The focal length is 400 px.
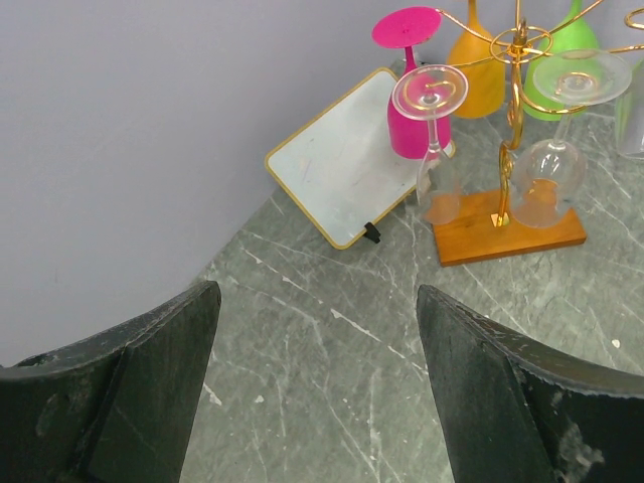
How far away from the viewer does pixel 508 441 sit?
74 millimetres

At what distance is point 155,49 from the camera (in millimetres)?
533

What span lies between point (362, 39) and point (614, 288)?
657 millimetres

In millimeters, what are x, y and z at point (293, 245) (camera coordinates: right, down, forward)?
(-52, 2, 744)

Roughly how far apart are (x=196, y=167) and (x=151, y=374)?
621mm

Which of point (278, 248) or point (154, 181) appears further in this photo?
point (278, 248)

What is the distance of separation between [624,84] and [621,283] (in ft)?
1.170

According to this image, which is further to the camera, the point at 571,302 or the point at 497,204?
the point at 497,204

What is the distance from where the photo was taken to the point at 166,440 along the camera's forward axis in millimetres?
102

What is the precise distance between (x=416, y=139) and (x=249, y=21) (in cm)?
33.7

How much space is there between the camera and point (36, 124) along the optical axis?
47.0cm

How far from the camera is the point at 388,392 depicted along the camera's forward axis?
21.95 inches

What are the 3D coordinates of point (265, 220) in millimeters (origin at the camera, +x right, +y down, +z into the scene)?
(-112, -47, 795)

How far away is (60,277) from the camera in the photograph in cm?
57.0

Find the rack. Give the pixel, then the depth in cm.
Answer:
(515,60), 39.6 cm

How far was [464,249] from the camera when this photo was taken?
0.620 metres

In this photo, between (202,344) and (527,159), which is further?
(527,159)

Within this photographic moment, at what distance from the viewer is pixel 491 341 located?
0.092 m
